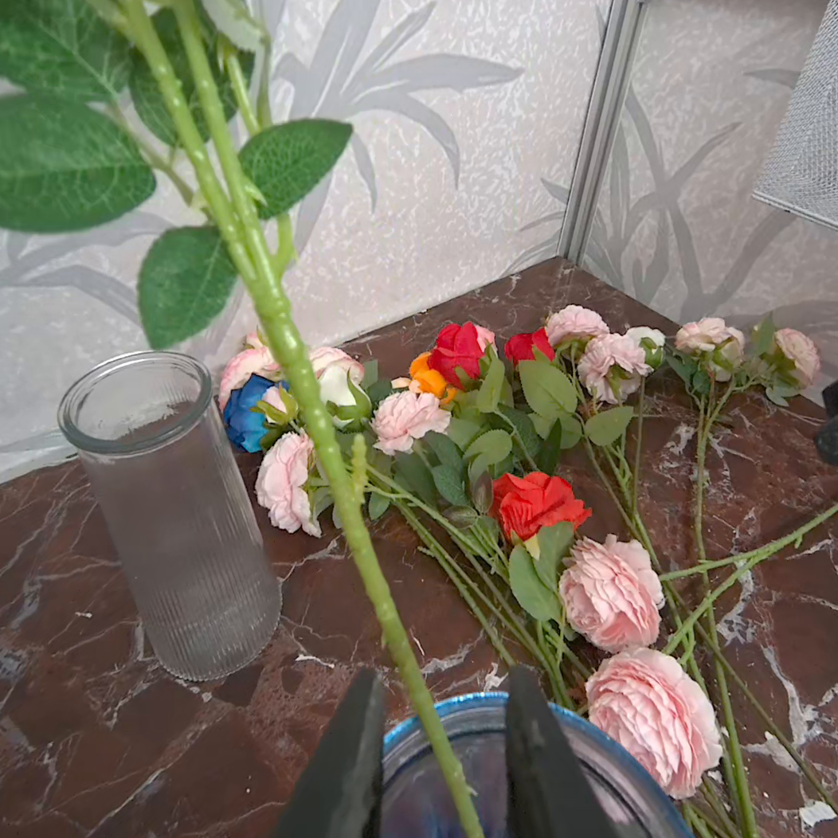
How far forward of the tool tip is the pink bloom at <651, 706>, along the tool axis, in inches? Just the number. 5.3
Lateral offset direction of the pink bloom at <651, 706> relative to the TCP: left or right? right
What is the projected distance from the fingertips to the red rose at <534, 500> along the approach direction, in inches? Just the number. 10.8
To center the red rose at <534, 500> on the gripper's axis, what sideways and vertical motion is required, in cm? 7.4 to the right, then 17.0 down
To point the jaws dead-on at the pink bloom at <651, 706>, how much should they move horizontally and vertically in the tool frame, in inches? 4.7 to the right, then 7.8 down
